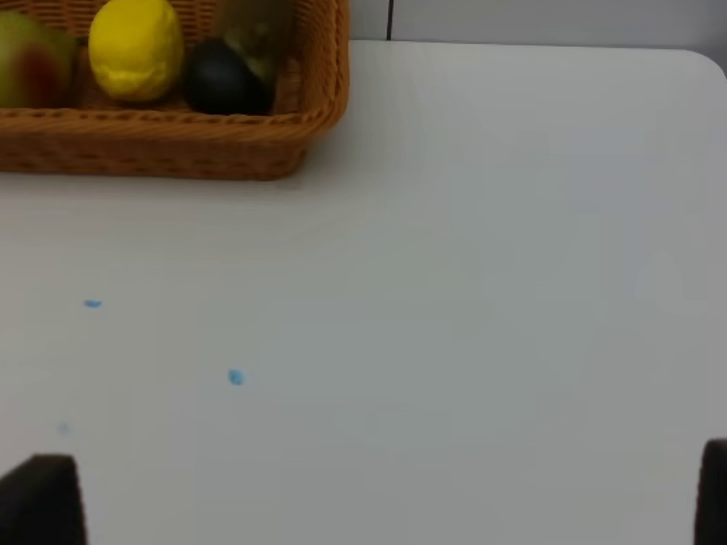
Depth check: is pixel <472, 445> in front of pixel <219, 131> from the camera's point of view? Return a boolean. Answer: True
Depth check: is pixel <112, 299> in front of pixel <388, 457> from the camera's point of view? Return a boolean. Answer: False
How far is pixel <715, 416> from me, looking through this camera, in inches? Round it. Answer: 17 in
Checking: how far is pixel <31, 379> from my camera right now, in inches? Round it. Answer: 17 in
What's the z-distance of pixel <350, 447> from the camera, in inches? Round it. Answer: 16 in
How far is pixel <472, 445> to pixel <112, 299>, in inches? Round it. Answer: 9 in
